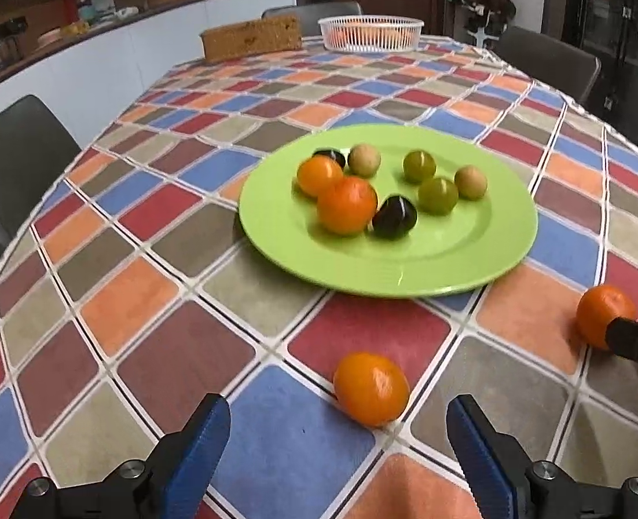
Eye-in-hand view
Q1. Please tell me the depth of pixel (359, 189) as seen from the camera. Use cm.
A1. 22.1 centimeters

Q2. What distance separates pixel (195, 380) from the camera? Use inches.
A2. 6.9 inches

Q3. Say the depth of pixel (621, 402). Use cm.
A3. 13.3 centimeters

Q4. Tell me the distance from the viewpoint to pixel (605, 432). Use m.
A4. 0.123 meters

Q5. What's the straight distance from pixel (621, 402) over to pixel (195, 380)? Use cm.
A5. 24.0 centimeters

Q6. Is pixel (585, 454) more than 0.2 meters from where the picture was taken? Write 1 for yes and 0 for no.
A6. 0

